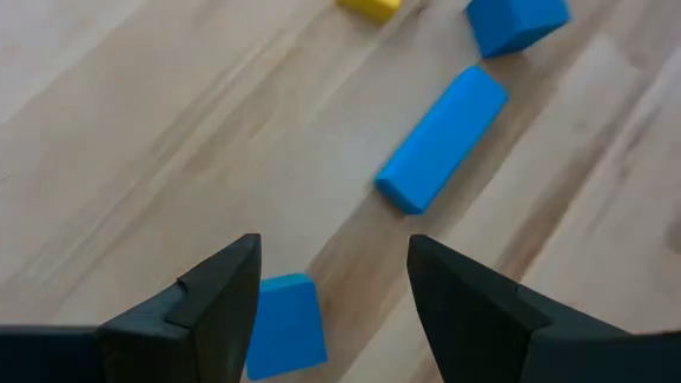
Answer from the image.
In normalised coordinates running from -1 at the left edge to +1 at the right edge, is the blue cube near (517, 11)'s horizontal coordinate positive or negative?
positive
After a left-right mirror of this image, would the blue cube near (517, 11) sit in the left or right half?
left
